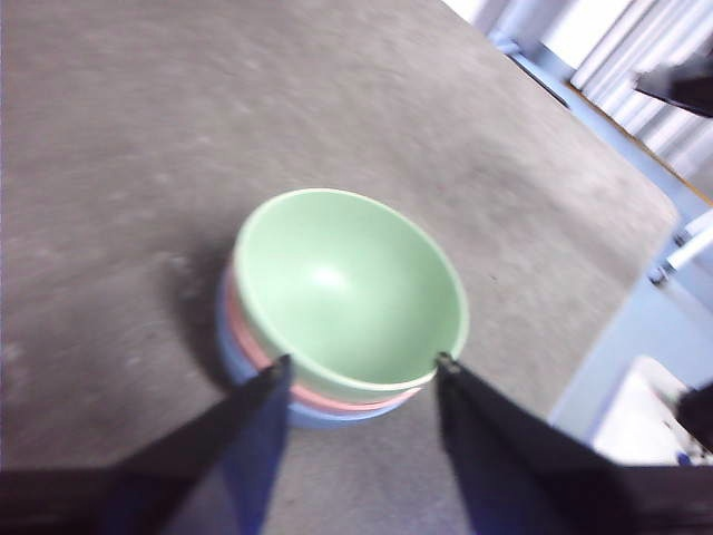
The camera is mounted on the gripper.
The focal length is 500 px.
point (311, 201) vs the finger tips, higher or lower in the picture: Higher.
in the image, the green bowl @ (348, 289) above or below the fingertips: Above.
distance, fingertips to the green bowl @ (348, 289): 27.3 cm.
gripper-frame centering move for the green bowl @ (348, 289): 1.4 cm to the left; 8.6 cm down.
